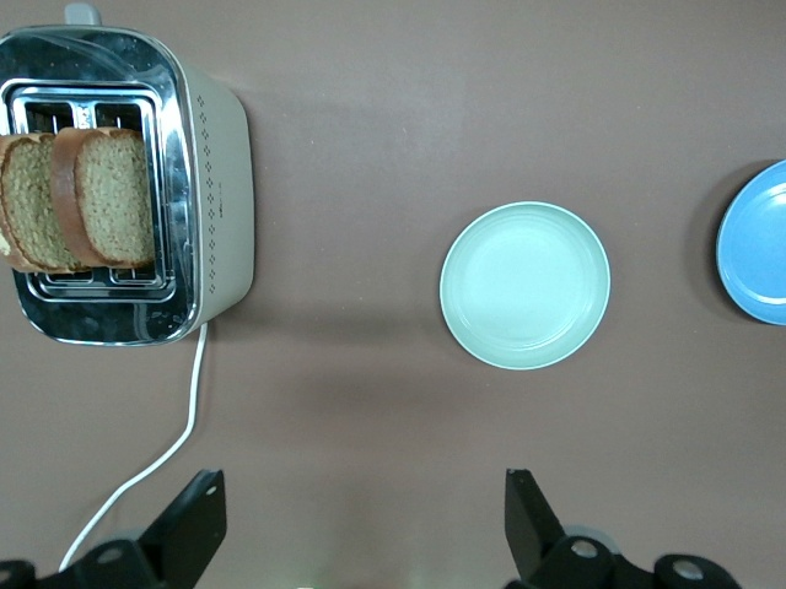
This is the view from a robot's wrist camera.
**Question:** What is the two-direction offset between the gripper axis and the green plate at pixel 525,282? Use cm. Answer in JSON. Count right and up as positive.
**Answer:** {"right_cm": 16.2, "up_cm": 4.7}

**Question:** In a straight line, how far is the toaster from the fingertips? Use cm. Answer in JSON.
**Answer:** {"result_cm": 37.4}

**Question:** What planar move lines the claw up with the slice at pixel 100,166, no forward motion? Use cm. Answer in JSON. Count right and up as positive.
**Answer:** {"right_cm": -20.7, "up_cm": 14.4}

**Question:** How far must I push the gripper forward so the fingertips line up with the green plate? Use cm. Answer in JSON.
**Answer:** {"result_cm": 40.9}

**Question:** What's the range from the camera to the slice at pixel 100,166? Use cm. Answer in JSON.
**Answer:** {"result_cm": 34.5}

